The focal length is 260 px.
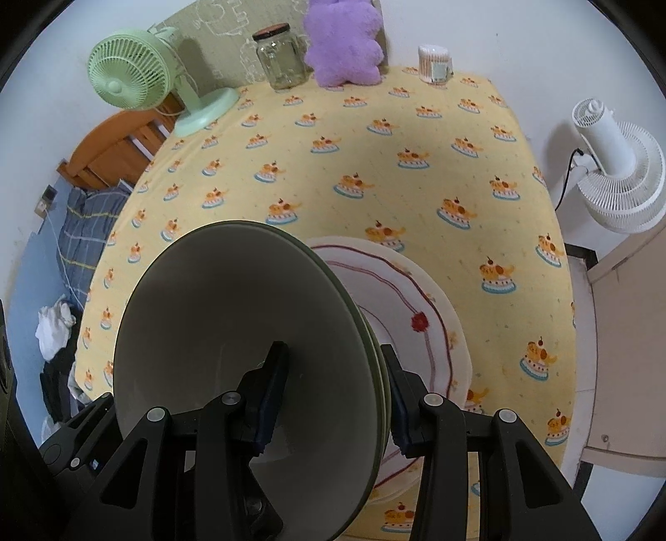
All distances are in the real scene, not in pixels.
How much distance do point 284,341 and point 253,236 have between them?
0.158 ft

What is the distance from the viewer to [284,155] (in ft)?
1.021

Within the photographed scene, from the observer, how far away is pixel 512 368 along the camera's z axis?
0.566ft

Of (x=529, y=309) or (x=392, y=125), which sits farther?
(x=392, y=125)

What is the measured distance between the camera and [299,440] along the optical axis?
101mm

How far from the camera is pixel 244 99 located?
0.415 metres

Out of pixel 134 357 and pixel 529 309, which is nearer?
pixel 134 357

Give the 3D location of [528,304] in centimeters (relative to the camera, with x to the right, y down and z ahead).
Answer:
(18.4, 1.8, 18.7)

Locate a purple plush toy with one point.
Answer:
[346,42]

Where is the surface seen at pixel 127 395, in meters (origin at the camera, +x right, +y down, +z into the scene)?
(-0.103, 0.055, 0.089)

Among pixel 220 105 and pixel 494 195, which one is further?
pixel 220 105

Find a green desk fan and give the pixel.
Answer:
(137, 78)

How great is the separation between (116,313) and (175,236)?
15.6 centimetres

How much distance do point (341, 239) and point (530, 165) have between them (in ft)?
0.948

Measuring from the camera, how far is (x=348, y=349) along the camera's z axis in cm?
6.6

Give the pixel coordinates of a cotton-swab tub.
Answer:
(435, 64)

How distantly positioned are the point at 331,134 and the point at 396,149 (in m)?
0.096

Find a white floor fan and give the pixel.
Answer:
[615, 174]

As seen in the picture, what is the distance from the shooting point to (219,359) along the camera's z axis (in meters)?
0.120

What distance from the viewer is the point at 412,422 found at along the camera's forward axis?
6.8cm

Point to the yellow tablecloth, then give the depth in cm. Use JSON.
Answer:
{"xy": [375, 137], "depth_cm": 29.2}

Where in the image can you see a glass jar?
(281, 58)

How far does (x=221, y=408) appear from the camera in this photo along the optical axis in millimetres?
70
